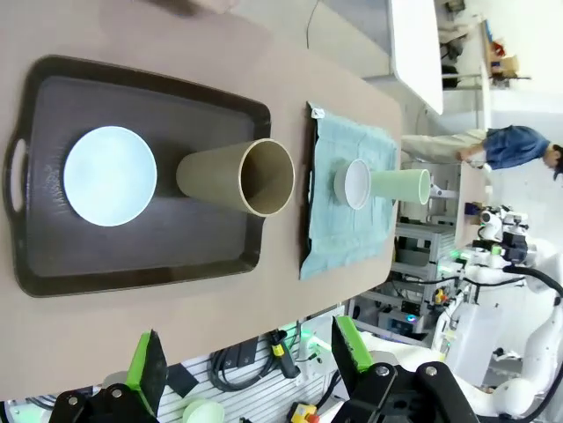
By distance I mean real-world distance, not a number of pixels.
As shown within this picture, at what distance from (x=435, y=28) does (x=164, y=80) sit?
147.9 centimetres

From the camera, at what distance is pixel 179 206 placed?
45.7 cm

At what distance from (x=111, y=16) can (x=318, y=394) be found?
1280 millimetres

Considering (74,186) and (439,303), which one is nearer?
(74,186)

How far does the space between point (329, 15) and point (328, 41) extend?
240 millimetres

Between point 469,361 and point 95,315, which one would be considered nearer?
point 95,315

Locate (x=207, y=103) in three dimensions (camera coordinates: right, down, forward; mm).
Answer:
(-103, -177, 465)

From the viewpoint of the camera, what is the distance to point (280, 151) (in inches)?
14.64

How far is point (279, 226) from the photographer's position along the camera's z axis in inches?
24.37

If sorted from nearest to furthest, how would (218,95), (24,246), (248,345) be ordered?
(24,246) → (218,95) → (248,345)

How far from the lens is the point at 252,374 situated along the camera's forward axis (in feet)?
2.723

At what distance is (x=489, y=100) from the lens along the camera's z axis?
2622 millimetres

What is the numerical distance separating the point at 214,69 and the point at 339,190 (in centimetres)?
36.6

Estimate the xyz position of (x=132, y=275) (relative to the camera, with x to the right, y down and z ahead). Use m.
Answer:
(-0.195, 0.078, 0.407)

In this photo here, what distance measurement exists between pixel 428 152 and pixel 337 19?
128.7 centimetres

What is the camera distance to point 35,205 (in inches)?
12.26

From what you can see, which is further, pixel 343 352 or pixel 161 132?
pixel 161 132

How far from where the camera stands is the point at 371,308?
3.086 m

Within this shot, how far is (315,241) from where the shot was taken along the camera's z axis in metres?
0.672

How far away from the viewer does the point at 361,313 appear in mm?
2913

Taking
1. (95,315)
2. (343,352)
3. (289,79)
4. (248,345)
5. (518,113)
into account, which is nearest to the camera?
(343,352)

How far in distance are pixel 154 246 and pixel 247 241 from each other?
0.174m

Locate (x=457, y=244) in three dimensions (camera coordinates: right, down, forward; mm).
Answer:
(1277, 181, 1965)
